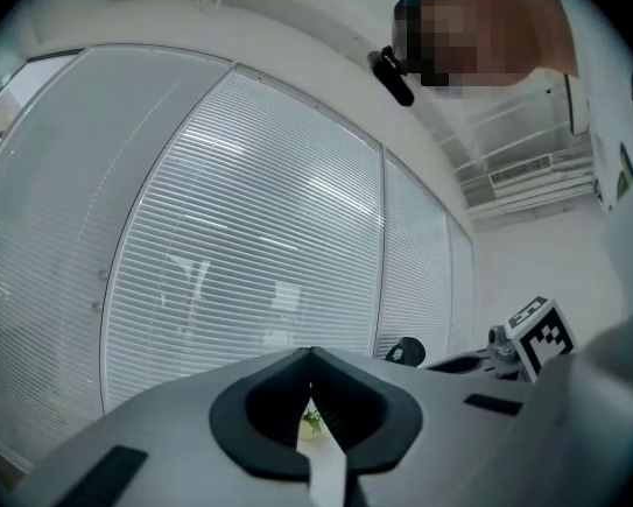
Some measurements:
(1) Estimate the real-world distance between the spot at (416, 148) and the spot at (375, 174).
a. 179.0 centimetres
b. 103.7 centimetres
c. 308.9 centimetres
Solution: b
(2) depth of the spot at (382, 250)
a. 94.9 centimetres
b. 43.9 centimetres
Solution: a
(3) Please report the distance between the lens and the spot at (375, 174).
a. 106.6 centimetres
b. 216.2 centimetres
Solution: a
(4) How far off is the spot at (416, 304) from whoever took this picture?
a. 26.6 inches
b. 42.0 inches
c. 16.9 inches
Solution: b
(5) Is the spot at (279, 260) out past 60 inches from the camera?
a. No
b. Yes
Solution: a
